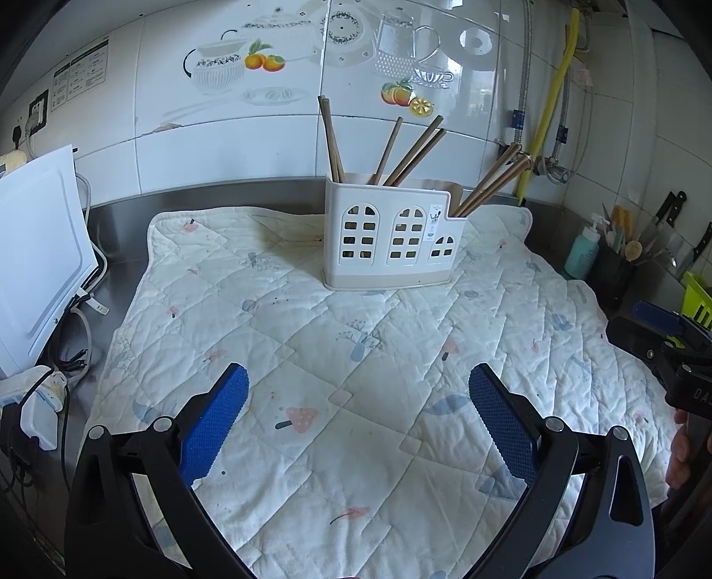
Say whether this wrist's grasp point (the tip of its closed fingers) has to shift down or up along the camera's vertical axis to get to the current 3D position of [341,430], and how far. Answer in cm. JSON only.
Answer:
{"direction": "down", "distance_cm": 8.2}

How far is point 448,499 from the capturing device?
155 millimetres

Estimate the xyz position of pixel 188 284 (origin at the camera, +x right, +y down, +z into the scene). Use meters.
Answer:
(-0.246, -0.006, 0.341)

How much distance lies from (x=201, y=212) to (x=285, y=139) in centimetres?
18.0

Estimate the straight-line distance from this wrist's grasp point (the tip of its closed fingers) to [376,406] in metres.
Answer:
0.120

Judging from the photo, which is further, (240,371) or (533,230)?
(533,230)

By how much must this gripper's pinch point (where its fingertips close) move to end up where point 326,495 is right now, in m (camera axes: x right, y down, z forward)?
(-0.023, 0.115, 0.025)

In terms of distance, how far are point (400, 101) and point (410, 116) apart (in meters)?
0.033

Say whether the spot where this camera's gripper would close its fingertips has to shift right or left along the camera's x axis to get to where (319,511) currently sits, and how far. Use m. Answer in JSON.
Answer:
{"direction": "left", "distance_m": 0.027}

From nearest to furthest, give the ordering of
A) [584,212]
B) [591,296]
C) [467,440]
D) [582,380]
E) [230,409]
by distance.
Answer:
[230,409]
[467,440]
[582,380]
[591,296]
[584,212]

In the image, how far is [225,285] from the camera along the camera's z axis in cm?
34.6

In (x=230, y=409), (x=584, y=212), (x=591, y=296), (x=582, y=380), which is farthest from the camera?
(x=584, y=212)

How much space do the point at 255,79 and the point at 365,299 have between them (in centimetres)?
38.1

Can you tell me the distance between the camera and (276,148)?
1.284 ft

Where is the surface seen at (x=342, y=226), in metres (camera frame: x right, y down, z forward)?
(-0.019, -0.073, 0.317)

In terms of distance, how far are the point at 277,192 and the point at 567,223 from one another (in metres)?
0.705

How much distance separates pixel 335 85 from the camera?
34.9 cm

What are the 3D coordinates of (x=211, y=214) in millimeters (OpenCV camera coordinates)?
(-239, -121, 389)

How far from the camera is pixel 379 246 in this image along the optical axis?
338mm

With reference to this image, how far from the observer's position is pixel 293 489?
0.157 meters

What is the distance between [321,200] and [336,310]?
209mm

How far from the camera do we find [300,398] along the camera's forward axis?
0.737 ft

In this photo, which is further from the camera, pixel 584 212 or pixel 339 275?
pixel 584 212

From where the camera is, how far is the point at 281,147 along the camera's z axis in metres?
0.393

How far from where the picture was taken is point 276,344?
0.897ft

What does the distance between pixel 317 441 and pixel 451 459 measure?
11.1 cm
